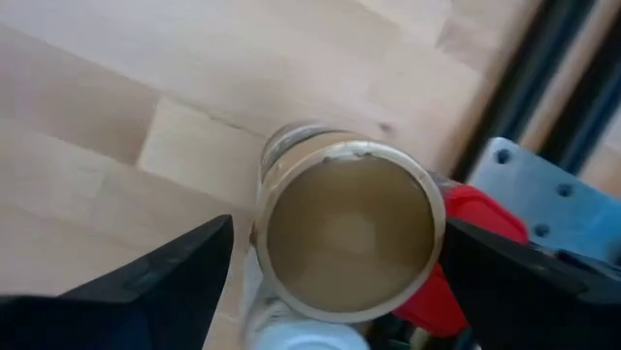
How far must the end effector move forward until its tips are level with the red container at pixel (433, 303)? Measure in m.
0.014 meters.
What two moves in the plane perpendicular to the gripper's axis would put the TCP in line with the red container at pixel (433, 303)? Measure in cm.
Right 4.4 centimeters, down 4.6 centimeters.
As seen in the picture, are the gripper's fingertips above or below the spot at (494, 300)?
Above.
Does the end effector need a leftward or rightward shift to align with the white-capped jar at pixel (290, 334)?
Left.
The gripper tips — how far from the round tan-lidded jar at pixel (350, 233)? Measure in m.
0.008 meters.
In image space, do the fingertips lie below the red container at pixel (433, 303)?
No.
